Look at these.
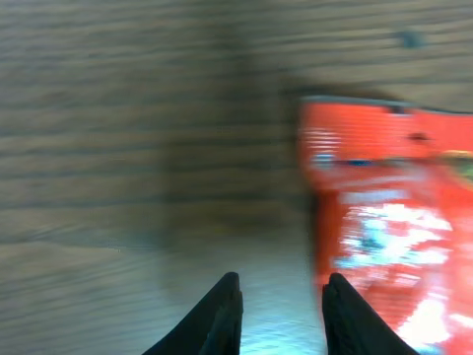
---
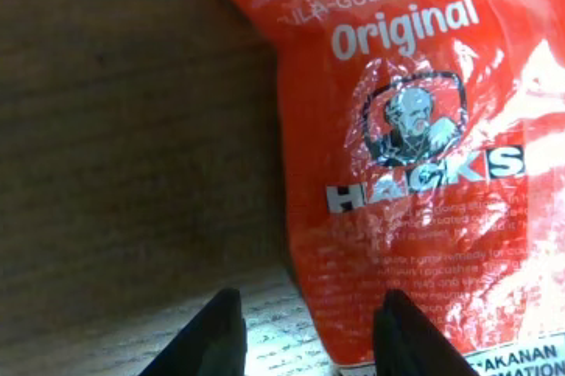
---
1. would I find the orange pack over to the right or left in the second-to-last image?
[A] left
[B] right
[B]
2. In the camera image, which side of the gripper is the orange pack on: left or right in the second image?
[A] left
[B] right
[B]
